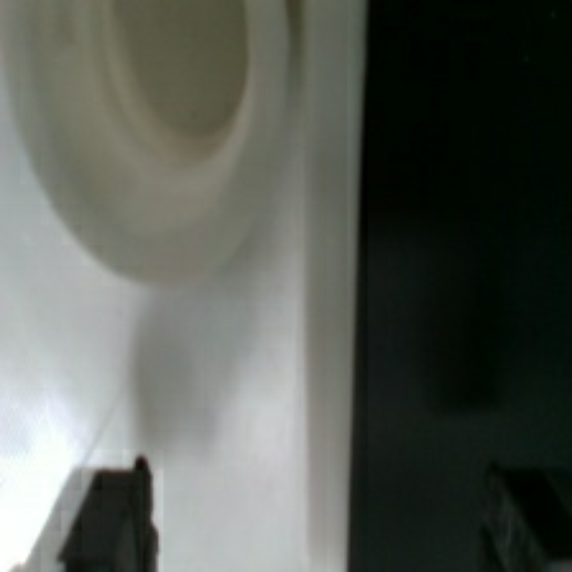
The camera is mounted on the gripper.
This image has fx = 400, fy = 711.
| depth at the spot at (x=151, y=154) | 8.8cm. |
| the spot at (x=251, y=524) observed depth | 11.5cm. |
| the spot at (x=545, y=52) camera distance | 8.6cm. |
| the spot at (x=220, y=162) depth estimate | 8.9cm. |
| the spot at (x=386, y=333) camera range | 10.0cm. |
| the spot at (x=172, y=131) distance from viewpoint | 8.8cm. |
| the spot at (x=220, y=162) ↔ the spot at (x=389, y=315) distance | 4.6cm. |
